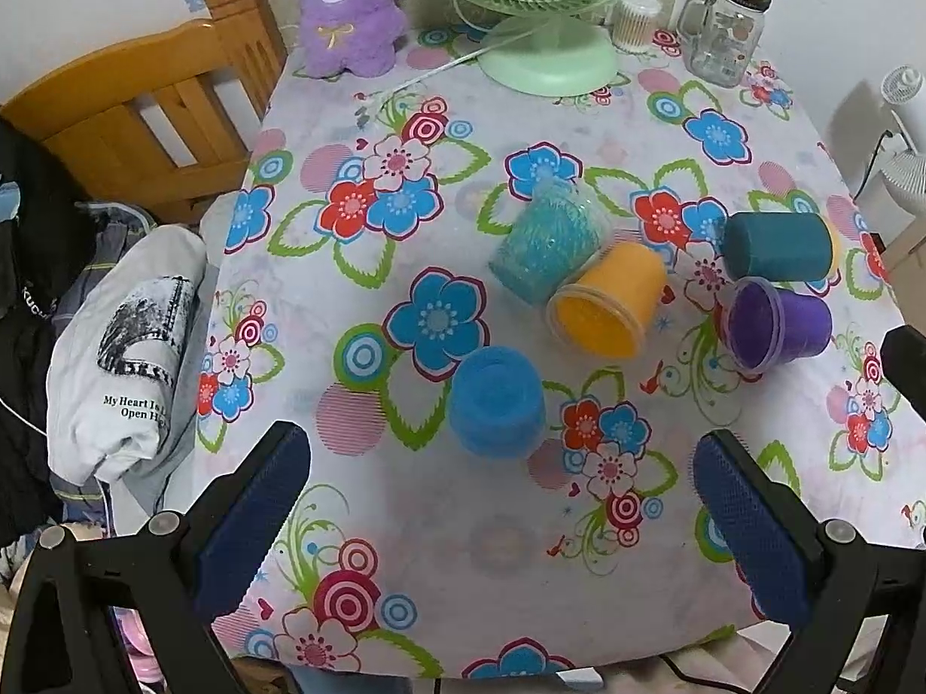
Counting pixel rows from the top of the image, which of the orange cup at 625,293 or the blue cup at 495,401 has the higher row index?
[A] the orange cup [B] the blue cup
[B]
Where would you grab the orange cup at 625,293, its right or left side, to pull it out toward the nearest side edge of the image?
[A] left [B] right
[B]
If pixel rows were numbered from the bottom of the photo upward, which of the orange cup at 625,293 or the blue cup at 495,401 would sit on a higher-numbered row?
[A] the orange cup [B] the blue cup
[A]
